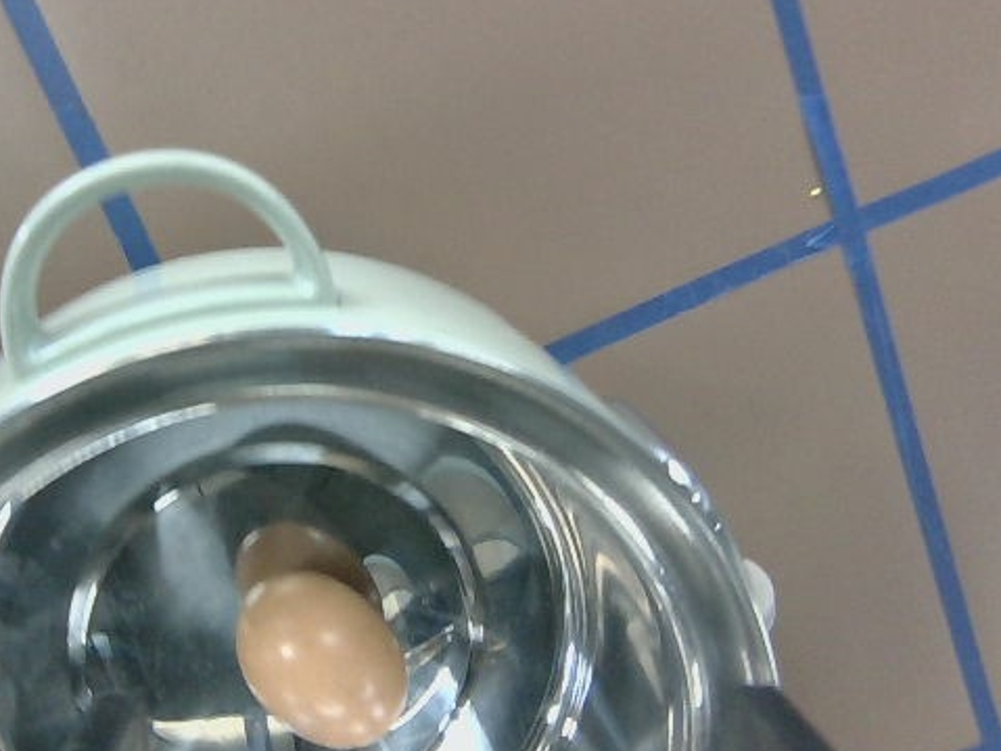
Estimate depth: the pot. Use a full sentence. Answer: The distance from the camera to the pot is 290 mm.
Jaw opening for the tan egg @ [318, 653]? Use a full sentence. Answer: For the tan egg @ [318, 653], the width is 55 mm.
